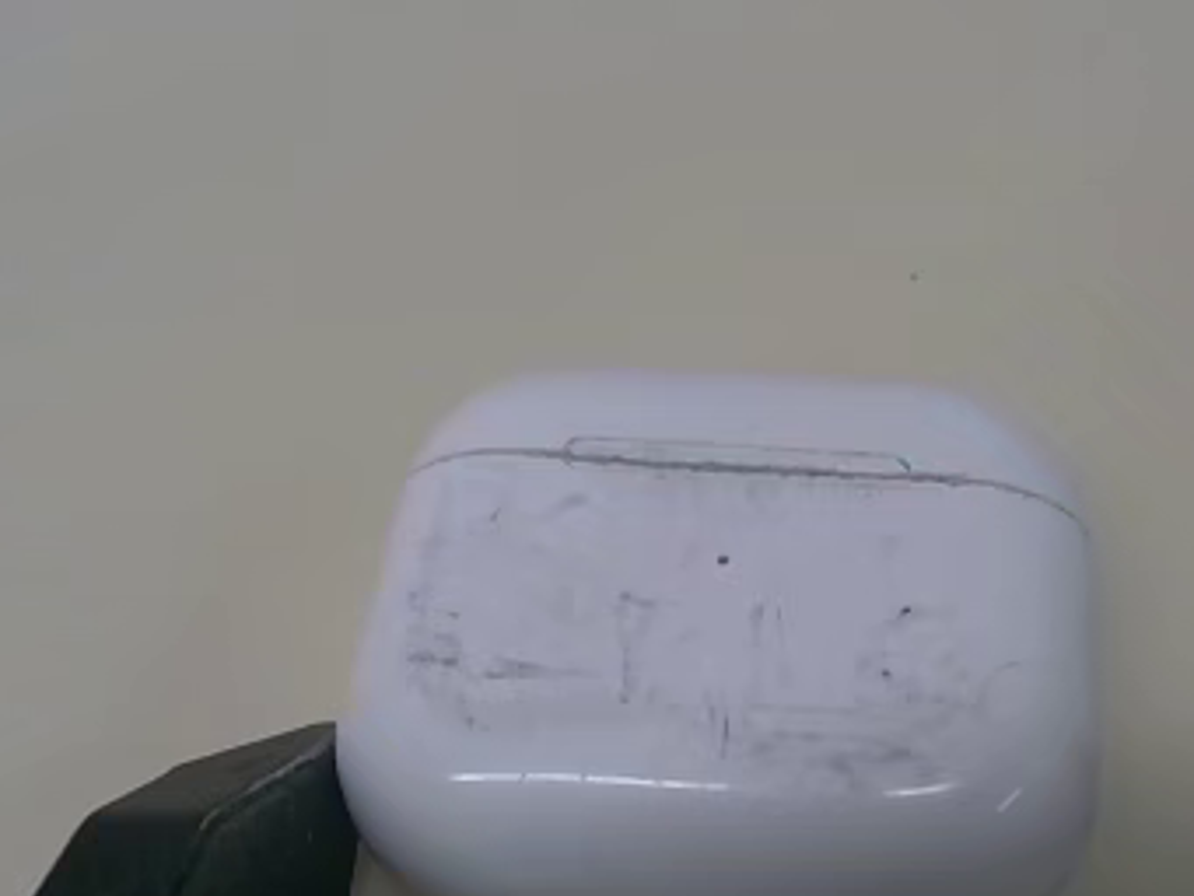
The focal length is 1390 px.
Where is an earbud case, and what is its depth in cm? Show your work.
Position in the image: (733, 659)
Opposite edges: (361, 638), (1095, 691)
Apparent span = √((1095 - 361)² + (691 - 638)²) = 736 px
Real span ≈ 4.8 cm
Depth = focal length × real span / apparent span = 1390 × 4.8 / 736 = 9.1 cm
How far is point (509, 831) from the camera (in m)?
0.085
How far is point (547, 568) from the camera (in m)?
0.091
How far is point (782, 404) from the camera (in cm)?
9.9
